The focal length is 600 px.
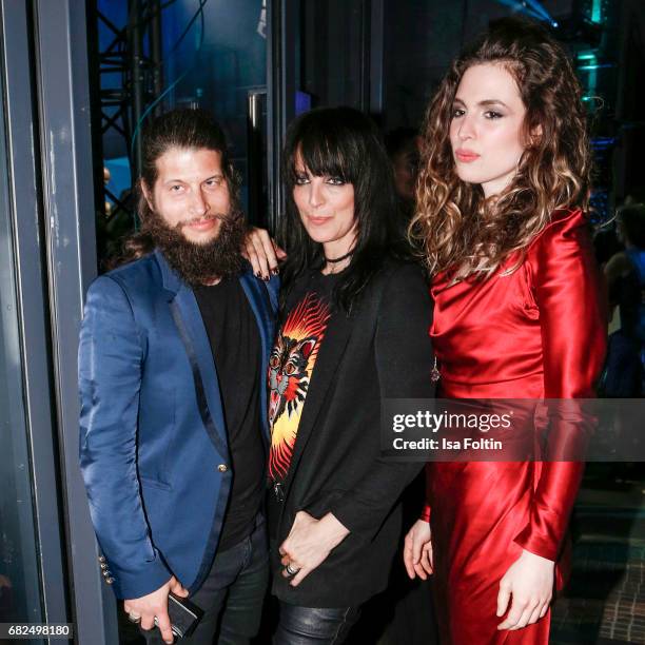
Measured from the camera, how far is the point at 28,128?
143 centimetres

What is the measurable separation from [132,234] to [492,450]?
1.08 m

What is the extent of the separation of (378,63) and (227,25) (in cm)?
120

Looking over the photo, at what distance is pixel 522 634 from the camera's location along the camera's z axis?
1.32 metres

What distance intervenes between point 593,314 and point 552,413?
0.21 metres

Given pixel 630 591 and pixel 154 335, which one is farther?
pixel 630 591

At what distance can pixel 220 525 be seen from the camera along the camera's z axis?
1425 millimetres

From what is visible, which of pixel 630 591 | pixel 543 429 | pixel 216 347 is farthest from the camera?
pixel 630 591

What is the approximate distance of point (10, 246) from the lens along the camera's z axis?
1482 mm

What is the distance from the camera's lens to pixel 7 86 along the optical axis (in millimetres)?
1394

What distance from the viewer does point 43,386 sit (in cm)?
150

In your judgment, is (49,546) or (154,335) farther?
(49,546)

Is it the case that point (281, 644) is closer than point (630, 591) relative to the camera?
Yes

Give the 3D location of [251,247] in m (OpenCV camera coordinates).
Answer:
(-0.20, -0.21, 1.68)

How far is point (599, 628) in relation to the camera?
280 cm

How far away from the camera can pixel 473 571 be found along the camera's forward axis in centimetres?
137

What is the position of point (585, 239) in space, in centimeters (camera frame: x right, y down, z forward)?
(53, -17, 120)

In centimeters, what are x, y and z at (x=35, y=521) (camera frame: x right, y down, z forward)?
(-76, 52, 159)

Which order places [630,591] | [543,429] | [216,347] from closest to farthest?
[543,429] → [216,347] → [630,591]

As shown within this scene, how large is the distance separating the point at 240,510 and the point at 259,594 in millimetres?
278

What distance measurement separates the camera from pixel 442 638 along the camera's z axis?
1528mm

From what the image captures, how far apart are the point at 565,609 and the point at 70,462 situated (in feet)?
8.41

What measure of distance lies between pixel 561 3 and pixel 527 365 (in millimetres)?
4346
